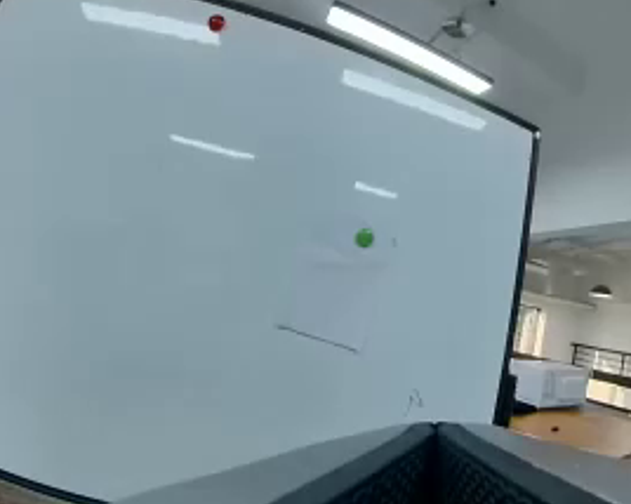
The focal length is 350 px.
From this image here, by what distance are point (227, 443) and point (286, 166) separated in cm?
44.9

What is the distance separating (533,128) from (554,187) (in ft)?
9.950

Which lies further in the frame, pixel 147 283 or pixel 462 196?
pixel 462 196

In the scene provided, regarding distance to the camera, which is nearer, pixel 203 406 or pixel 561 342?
pixel 203 406

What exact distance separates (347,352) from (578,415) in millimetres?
1824

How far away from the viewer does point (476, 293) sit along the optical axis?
624 mm

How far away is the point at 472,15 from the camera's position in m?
2.427

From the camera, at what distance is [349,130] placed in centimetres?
61.1

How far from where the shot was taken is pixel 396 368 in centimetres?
59.5

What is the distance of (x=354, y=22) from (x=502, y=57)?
1.755m

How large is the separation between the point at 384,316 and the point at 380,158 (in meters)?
0.278

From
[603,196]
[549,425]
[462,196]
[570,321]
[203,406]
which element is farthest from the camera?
[570,321]

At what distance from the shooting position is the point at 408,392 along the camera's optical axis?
59.5cm

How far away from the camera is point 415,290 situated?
60.8cm

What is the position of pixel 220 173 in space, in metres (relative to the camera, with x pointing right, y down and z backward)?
(-0.152, -0.122, -0.580)

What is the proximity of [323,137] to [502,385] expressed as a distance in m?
0.588

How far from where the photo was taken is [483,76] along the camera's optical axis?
1.927 m

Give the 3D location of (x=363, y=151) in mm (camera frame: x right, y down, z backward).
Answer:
(78, -175, -611)

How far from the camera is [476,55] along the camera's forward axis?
281.6cm

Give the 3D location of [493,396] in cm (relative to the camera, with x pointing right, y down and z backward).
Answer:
(33.5, 29.8, -61.5)

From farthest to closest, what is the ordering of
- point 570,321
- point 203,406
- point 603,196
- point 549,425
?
point 570,321
point 603,196
point 549,425
point 203,406

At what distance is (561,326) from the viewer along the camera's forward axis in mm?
4494
